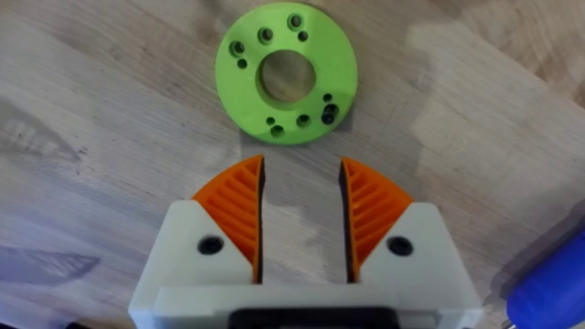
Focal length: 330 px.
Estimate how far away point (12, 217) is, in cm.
28.9
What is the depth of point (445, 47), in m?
0.22
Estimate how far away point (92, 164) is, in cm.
26.3
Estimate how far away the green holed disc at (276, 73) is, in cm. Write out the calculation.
True size ≈ 8.9 cm
Opposite edges: (216, 73), (356, 73)
Size in the image = 356 - 216 = 140 px
Depth = focal length · true size / size in the image = 330 · 8.9 / 140 = 21.0 cm
